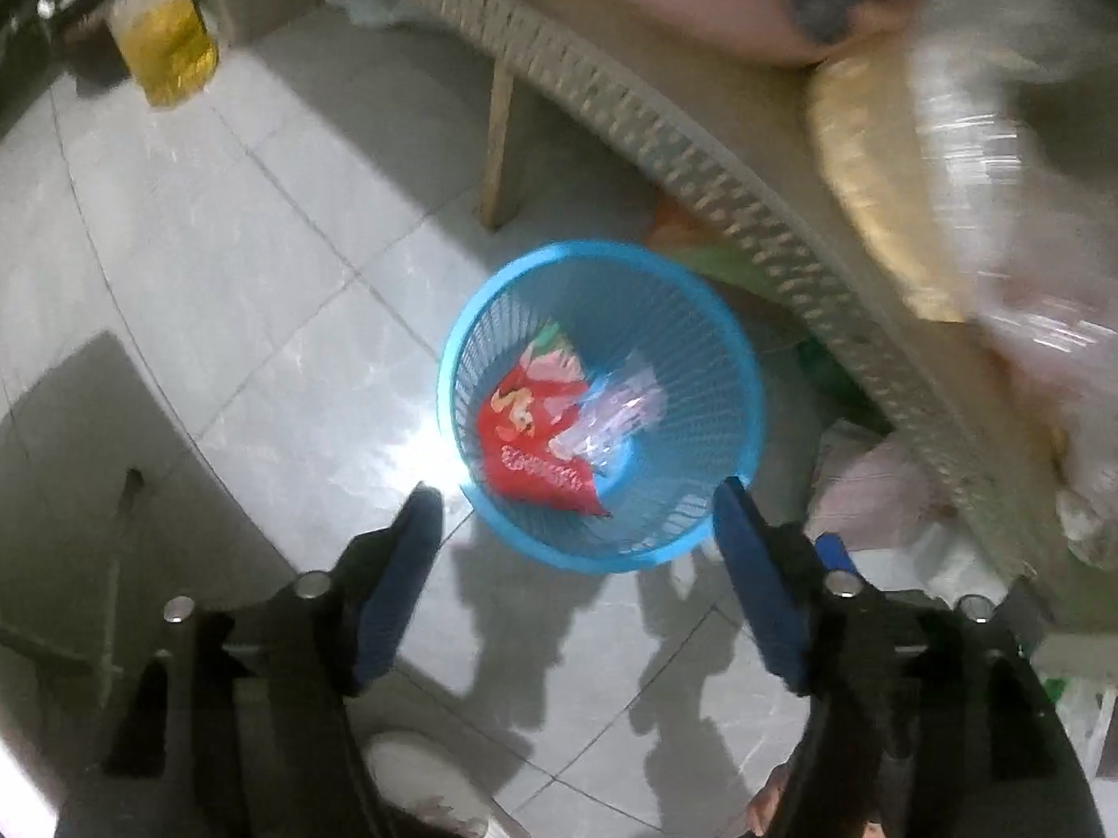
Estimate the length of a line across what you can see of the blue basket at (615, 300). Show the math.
Physical span ~ 25.3 cm
Edges: (542, 248), (662, 561)
Span in the image = sqrt((662 - 542)**2 + (561 - 248)**2) = 335 px
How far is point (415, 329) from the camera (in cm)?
55.8
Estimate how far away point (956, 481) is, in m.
0.283
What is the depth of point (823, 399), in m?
0.655
